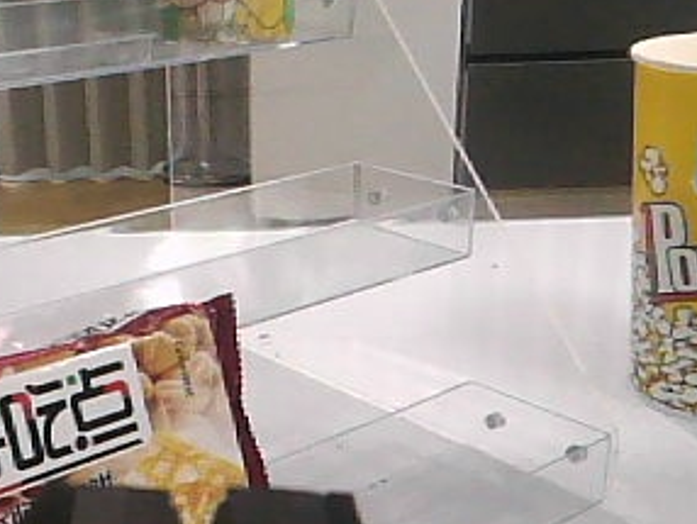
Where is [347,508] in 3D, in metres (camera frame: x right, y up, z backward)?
(0.000, -0.023, -0.111)

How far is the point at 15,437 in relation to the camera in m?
0.350

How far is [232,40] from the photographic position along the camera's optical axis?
21.11 inches

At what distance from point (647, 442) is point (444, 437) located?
0.096 meters

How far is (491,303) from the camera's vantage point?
78.6cm

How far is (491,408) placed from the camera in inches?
24.93

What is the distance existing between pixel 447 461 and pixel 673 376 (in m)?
0.131

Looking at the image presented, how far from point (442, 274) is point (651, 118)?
0.265 metres

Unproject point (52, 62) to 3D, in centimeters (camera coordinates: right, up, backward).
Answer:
(-11.9, 8.1, -47.5)

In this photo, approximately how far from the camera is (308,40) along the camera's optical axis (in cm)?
56.8

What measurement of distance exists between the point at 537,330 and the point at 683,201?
170 millimetres

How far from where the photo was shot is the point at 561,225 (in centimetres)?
94.9

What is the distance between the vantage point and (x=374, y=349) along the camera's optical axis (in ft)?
2.327

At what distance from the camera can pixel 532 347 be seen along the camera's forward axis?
715 mm

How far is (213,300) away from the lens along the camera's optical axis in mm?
419

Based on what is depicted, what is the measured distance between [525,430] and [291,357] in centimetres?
15.2

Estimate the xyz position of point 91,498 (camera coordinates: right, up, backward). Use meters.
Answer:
(-0.024, -0.022, -0.108)
